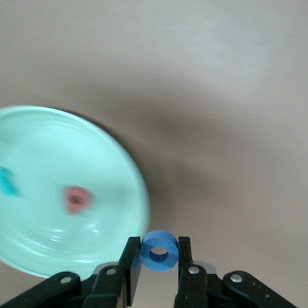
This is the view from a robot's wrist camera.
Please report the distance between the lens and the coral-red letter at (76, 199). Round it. The range from the camera to the coral-red letter at (76, 199) is 27 centimeters.
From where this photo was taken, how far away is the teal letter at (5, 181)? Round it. The teal letter at (5, 181) is at a depth of 28 centimeters.
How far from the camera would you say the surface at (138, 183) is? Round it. The distance from the camera to the surface at (138, 183) is 24 centimeters.
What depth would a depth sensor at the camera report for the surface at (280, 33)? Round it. Measured from the camera, the surface at (280, 33) is 21 centimeters away.
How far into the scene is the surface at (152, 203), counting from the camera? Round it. The distance from the camera to the surface at (152, 203) is 27 centimeters.
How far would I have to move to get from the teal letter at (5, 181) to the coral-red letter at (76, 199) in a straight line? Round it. Taking depth into account, the teal letter at (5, 181) and the coral-red letter at (76, 199) are 8 centimeters apart.
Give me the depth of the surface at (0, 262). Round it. The z-distance from the camera to the surface at (0, 262) is 33 centimeters.
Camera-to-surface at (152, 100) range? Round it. The surface at (152, 100) is at a depth of 24 centimeters.
